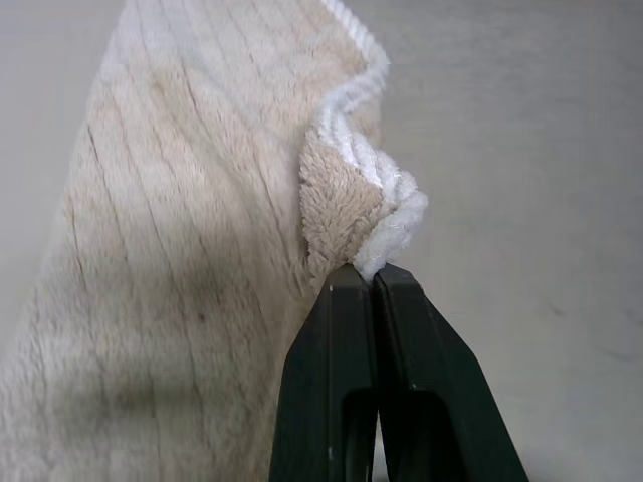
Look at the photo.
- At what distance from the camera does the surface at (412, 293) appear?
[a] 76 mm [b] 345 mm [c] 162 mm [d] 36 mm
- a
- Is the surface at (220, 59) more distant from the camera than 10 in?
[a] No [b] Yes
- a
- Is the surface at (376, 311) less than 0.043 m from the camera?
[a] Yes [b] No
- b
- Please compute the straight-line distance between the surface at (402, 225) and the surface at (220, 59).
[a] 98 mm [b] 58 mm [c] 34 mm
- a
